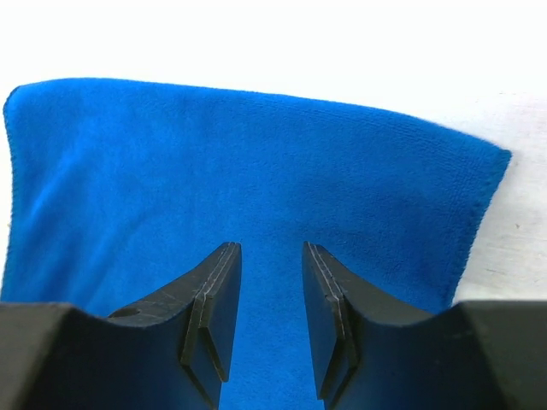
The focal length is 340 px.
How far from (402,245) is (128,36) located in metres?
0.198

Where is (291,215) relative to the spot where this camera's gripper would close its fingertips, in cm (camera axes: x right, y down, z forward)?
(1.3, -1.3, 2.8)

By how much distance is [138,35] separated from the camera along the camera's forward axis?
0.654ft

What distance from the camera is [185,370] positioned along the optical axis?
0.204 feet

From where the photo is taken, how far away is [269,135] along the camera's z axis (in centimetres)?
17.3

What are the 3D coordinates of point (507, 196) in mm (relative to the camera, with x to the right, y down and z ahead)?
(105, -3, 148)

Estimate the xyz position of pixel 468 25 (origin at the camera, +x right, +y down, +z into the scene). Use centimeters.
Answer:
(8.3, -7.6, 14.1)

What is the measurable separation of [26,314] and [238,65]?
0.561ft

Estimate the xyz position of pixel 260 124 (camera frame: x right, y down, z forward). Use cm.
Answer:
(-0.6, -4.1, 17.4)

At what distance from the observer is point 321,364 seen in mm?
103

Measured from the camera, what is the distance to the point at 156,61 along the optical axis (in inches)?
7.80

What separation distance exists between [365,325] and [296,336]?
142mm

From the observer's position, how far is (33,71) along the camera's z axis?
0.236 meters

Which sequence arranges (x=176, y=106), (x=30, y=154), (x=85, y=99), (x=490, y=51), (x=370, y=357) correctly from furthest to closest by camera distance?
1. (x=30, y=154)
2. (x=85, y=99)
3. (x=176, y=106)
4. (x=490, y=51)
5. (x=370, y=357)

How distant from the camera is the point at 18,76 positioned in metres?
0.242

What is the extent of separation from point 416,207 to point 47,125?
24.1cm

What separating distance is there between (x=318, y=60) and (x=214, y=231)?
10.8cm

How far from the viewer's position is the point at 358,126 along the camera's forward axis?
6.29 inches

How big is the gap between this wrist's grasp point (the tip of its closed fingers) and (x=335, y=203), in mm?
45

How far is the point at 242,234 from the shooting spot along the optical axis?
7.43 inches

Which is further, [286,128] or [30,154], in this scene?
[30,154]

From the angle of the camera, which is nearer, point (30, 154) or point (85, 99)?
point (85, 99)

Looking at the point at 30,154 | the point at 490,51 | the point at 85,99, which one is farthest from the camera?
the point at 30,154

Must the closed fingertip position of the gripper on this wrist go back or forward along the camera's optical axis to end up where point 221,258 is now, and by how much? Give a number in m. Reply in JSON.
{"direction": "back", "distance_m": 0.030}

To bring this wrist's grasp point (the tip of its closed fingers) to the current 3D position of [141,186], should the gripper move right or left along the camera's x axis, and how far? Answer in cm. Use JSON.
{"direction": "left", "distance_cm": 7.9}

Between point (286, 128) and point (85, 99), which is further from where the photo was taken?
point (85, 99)

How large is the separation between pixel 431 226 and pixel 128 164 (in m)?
0.178
